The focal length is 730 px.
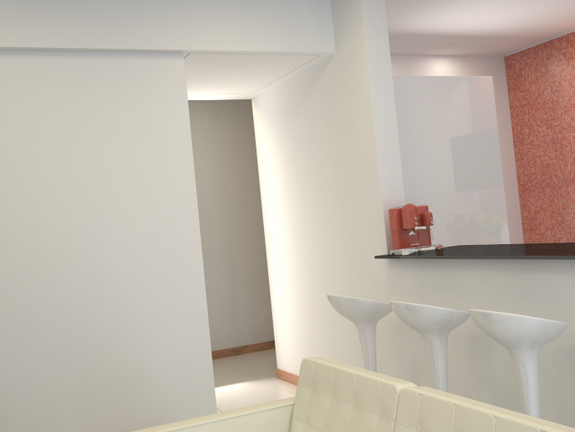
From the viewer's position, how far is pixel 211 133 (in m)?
8.86

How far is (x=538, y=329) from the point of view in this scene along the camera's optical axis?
317 cm

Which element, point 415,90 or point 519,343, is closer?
point 519,343

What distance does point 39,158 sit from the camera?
4793 mm

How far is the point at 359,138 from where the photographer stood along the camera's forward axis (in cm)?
535

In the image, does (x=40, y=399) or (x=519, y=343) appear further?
(x=40, y=399)

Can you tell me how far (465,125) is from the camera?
5658 millimetres

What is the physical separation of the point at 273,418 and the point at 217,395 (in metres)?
3.87

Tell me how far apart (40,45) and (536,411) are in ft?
12.0

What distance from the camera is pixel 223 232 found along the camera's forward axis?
8.86 metres

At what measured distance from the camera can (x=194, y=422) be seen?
2945mm

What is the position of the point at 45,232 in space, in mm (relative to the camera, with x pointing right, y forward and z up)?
(-1543, 4787, -107)

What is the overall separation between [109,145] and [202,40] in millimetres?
977

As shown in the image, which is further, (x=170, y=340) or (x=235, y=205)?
(x=235, y=205)

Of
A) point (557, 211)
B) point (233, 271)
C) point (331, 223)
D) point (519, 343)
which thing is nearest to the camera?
point (519, 343)

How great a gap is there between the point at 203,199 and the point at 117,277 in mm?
3888

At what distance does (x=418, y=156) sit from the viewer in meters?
5.47

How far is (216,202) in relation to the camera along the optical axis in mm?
8841

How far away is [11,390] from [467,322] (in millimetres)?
2825

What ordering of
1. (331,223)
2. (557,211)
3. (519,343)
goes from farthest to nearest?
(557,211) → (331,223) → (519,343)

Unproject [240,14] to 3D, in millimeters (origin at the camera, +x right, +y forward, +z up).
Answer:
(-339, 5285, 1454)

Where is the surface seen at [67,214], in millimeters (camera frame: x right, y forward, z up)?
(-1421, 4847, 10)

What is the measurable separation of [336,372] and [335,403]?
116 millimetres
